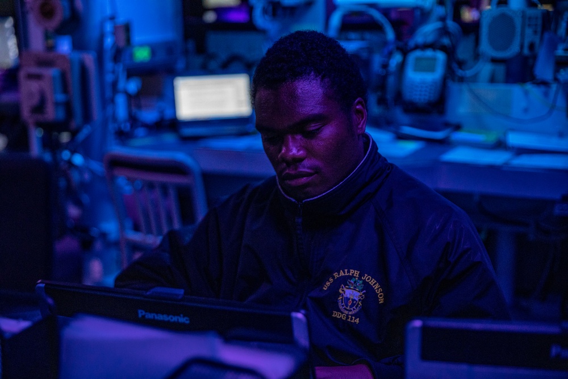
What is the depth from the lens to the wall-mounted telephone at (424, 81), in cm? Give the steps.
Edges: (424, 49), (424, 106)
Physical span across the line of sight: about 27.5 cm
Apparent span = 106 - 49 = 57 px
Focal length: about 560 px
Depth = focal length * physical span / apparent span = 560 * 27.5 / 57 = 270.2 cm
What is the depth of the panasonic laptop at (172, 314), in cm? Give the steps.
Edges: (38, 292), (306, 328)
Physical span across the line of sight: about 28.7 cm
Apparent span = sqrt((306 - 38)^2 + (328 - 292)^2) = 270 px
Depth = focal length * physical span / apparent span = 560 * 28.7 / 270 = 59.5 cm
